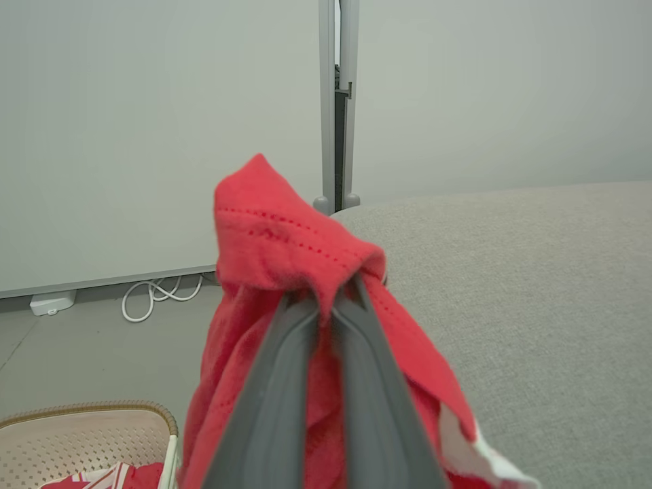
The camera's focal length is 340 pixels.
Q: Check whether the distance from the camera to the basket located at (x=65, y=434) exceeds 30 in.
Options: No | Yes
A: No
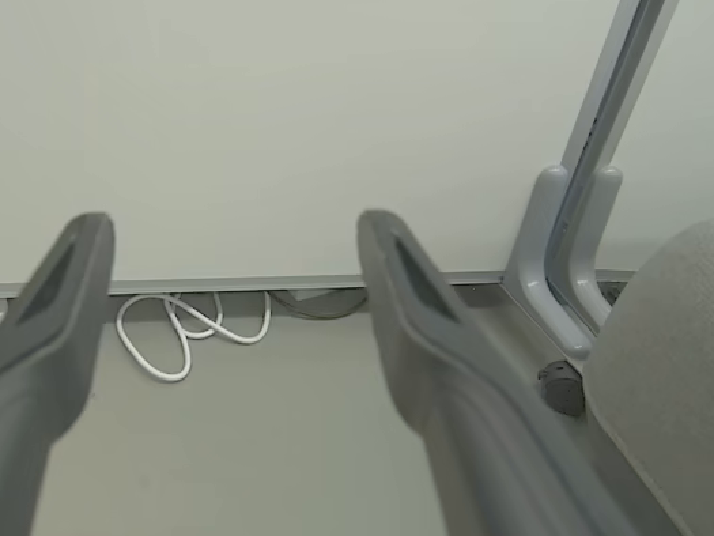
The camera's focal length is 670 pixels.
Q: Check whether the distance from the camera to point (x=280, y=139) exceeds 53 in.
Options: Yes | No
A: No
